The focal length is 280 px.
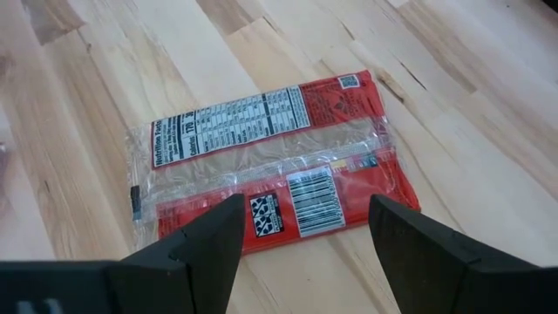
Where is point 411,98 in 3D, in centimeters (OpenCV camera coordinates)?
(9.6, -4.4, 20.4)

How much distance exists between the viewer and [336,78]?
202mm

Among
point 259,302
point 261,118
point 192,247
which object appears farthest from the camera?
point 261,118

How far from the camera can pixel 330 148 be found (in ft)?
0.597

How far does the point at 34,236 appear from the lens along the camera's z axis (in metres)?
0.187

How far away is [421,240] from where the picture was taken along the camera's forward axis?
0.071 m

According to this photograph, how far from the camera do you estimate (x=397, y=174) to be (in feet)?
0.575

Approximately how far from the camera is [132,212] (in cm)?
18.8

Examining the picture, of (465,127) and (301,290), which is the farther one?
(465,127)

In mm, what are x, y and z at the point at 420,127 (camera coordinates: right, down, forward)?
(99, -22, 197)

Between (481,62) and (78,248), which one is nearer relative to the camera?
(78,248)

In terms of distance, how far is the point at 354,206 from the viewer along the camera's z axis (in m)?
0.170

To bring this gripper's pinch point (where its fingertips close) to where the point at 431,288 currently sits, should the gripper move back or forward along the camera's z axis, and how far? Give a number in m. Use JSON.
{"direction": "back", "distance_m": 0.042}

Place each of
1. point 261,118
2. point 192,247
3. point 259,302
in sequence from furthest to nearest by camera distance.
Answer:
point 261,118 > point 259,302 > point 192,247

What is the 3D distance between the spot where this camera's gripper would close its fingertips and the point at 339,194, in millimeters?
69

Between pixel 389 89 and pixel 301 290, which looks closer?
pixel 301 290

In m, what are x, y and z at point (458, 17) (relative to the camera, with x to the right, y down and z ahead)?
(0.143, -0.114, 0.224)

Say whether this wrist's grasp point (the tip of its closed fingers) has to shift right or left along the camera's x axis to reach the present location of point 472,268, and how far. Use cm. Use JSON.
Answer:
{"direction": "right", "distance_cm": 2.8}

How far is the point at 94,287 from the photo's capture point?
33mm

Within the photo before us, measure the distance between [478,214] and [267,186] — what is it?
13.5 cm

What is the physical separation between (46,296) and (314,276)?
156mm

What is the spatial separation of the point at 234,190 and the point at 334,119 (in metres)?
0.080

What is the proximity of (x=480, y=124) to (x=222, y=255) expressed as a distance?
0.203 meters

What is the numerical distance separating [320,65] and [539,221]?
17.7 centimetres

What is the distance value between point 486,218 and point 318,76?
148 mm

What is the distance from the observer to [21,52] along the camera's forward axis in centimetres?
23.5

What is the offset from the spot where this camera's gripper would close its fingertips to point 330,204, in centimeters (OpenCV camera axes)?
(2.0, 0.9, 6.2)
